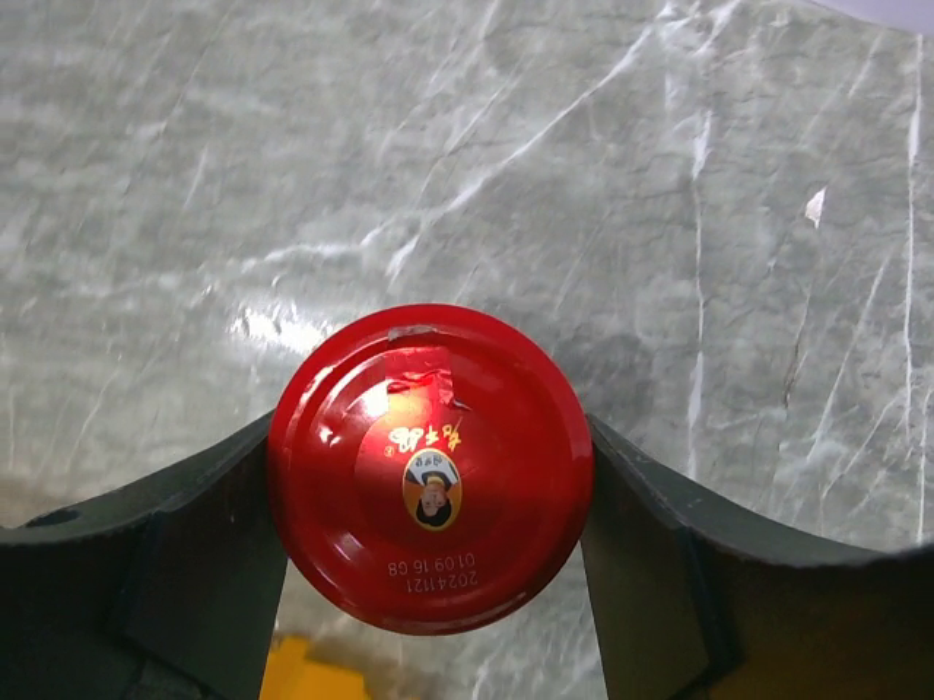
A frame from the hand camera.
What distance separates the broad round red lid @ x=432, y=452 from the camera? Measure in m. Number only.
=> 0.108
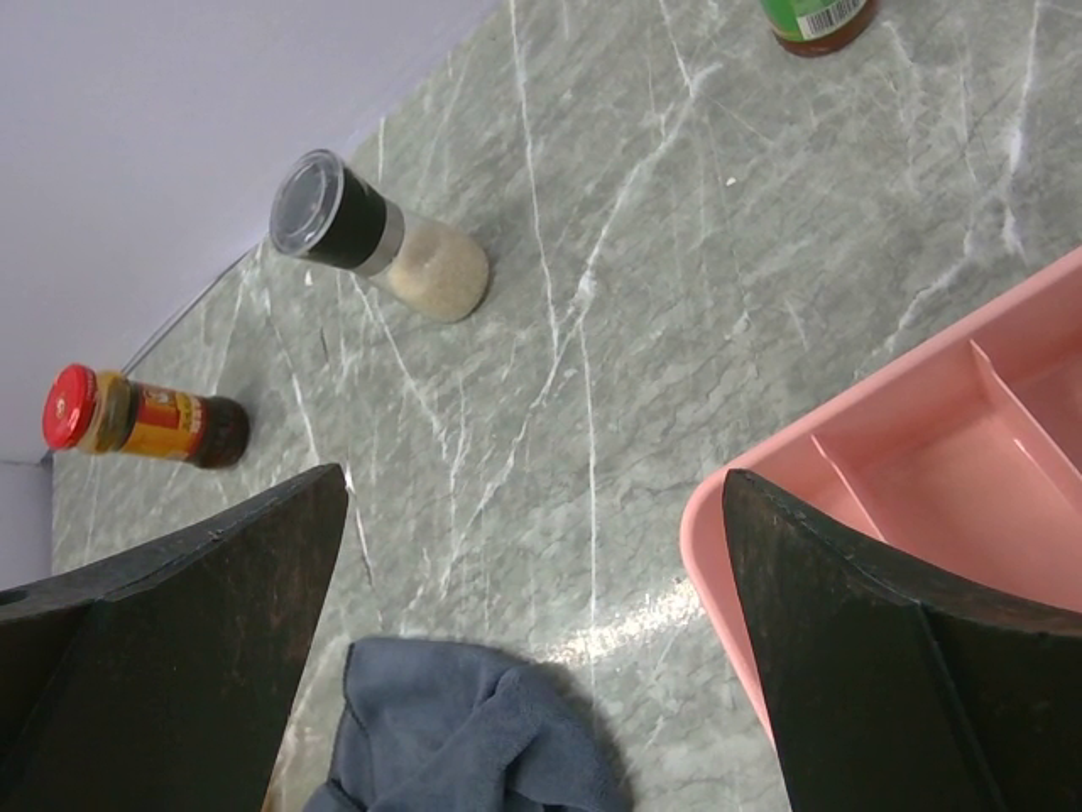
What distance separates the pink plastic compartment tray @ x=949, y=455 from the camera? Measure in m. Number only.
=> 0.277
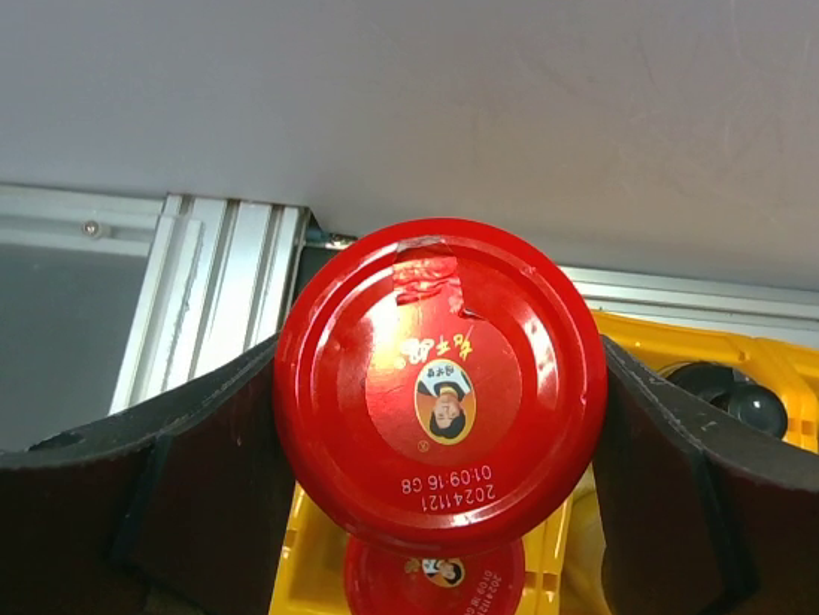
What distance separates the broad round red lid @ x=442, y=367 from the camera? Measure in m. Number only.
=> 0.110
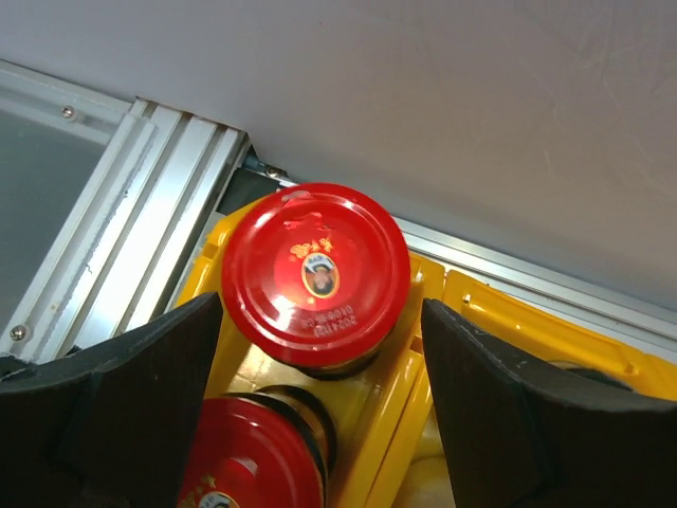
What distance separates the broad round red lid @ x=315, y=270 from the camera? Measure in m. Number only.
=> 0.140
